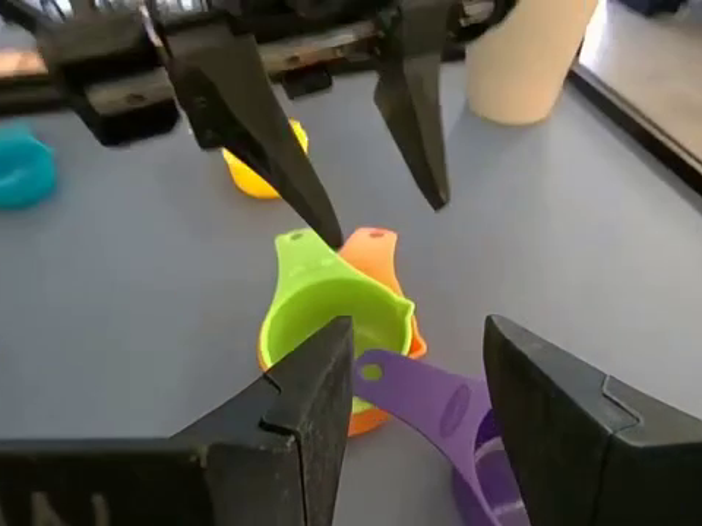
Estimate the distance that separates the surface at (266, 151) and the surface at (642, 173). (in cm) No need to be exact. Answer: Just about 43 cm.
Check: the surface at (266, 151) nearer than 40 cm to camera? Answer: Yes
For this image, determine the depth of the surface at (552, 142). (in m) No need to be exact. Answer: 0.49 m, roughly.
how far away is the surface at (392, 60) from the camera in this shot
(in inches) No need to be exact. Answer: Its depth is about 7 in.
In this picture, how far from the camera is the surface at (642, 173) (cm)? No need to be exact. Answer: The camera is 45 cm from the surface at (642, 173).
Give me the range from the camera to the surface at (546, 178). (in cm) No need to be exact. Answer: Its depth is about 45 cm.
